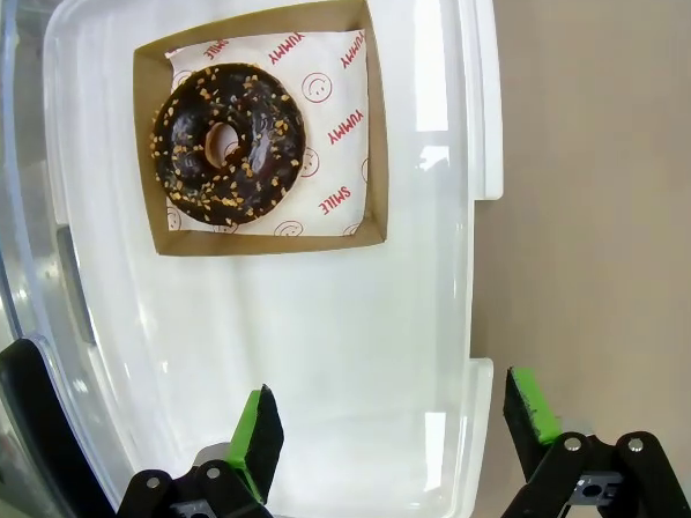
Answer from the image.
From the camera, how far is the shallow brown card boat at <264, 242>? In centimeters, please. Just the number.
24.1
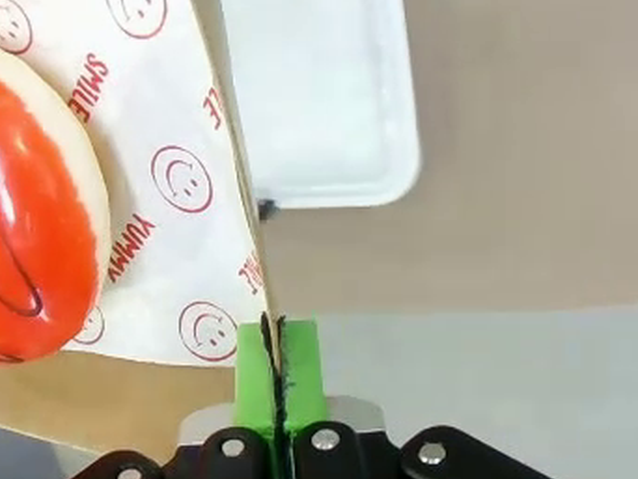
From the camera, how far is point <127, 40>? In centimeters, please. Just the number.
14.3
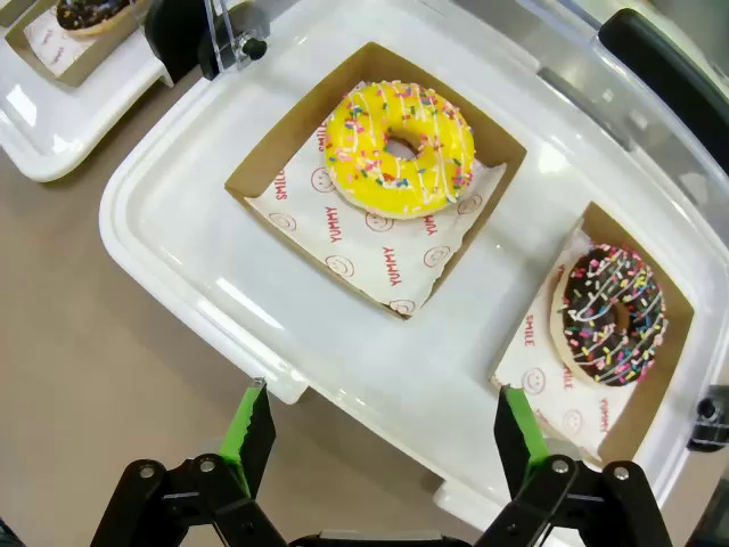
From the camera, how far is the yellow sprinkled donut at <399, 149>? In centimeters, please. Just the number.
24.7
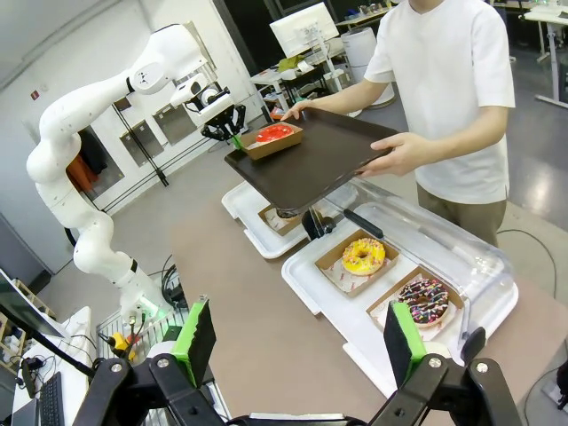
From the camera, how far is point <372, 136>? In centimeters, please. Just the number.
63.3
